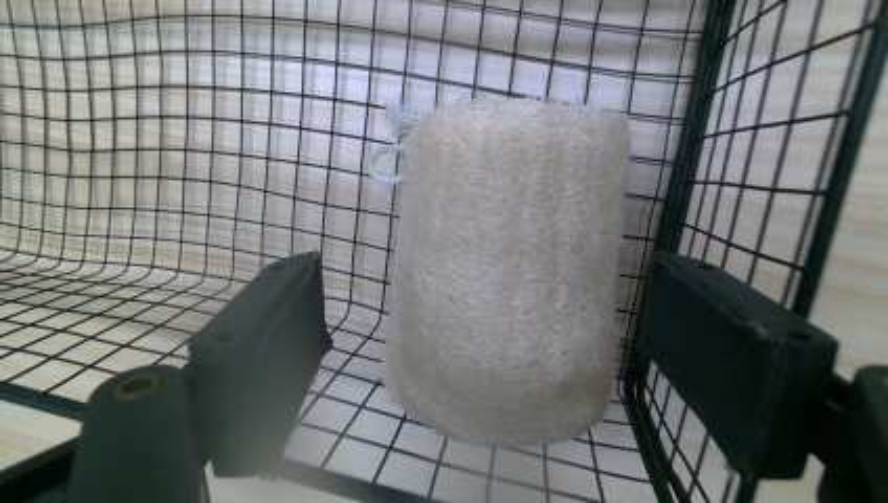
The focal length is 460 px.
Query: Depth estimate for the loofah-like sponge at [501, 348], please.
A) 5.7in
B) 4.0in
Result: B
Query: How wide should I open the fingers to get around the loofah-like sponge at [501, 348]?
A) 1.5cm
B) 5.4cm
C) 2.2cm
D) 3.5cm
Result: B
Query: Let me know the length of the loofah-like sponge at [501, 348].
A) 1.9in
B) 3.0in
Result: B
